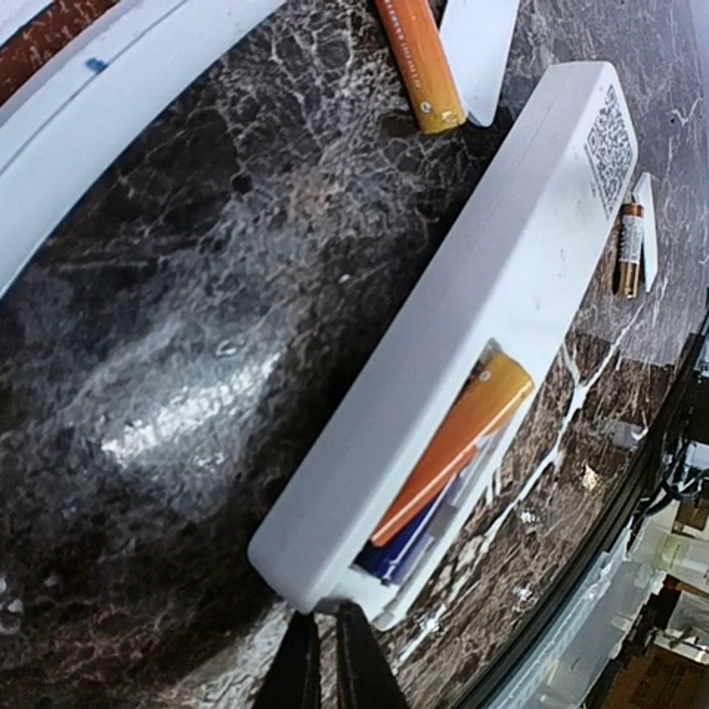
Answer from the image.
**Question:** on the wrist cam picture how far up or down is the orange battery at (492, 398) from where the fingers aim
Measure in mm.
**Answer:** up by 42

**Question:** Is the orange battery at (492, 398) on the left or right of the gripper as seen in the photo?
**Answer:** right

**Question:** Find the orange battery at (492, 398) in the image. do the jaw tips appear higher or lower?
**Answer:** lower

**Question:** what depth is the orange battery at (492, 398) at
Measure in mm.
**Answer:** 93

